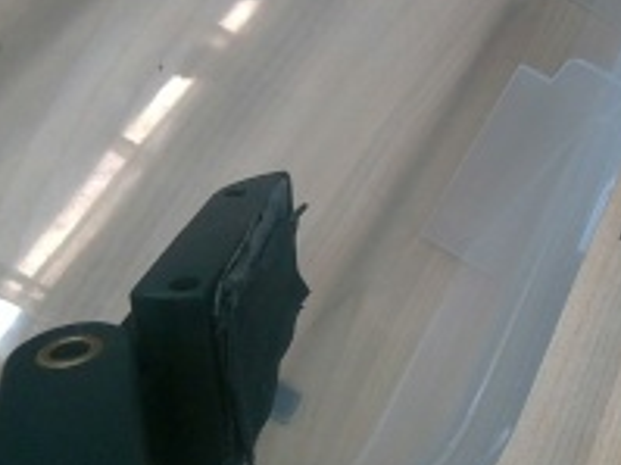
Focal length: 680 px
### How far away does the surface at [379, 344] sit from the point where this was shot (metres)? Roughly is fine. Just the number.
0.20

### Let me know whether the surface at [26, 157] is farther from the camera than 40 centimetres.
no

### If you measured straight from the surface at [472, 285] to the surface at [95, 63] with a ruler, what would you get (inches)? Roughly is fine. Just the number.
5

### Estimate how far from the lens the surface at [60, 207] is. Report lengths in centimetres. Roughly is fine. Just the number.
21

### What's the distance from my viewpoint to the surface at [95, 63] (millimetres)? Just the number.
227

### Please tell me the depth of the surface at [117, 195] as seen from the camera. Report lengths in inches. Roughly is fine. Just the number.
8

